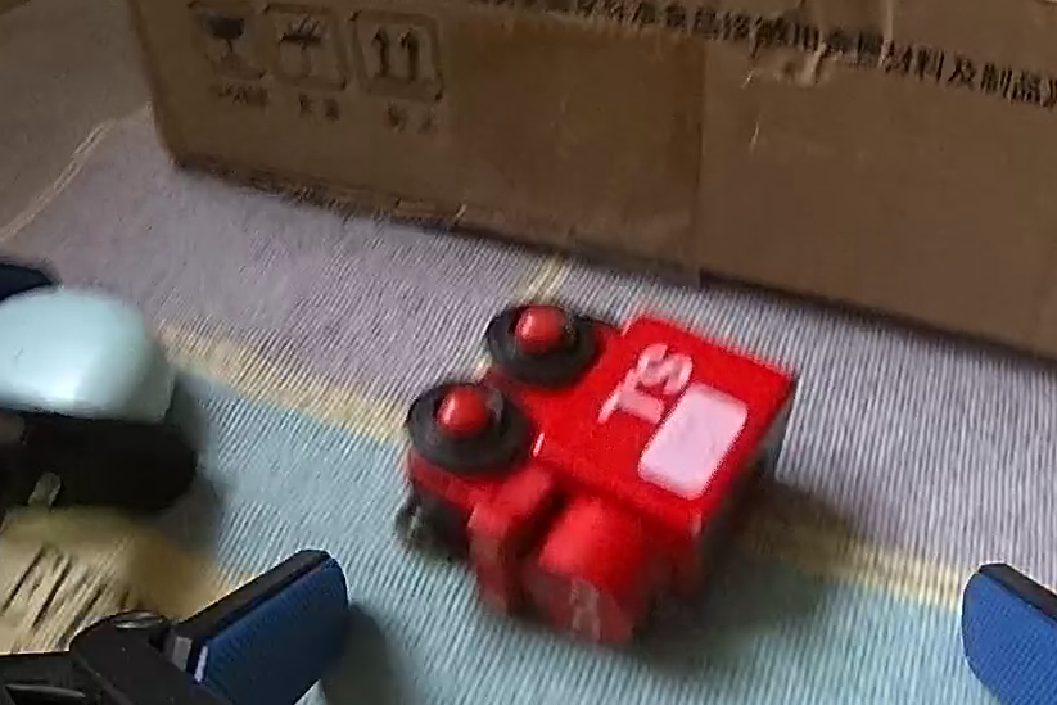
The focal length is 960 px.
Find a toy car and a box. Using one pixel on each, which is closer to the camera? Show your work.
Toy car: pixel (587, 475), depth ~ 13.7 cm
Box: pixel (866, 122), depth ~ 16.3 cm
Depths: 13.7 < 16.3
Answer: toy car
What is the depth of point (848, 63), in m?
0.156
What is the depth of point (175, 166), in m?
0.237
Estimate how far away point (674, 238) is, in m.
0.196
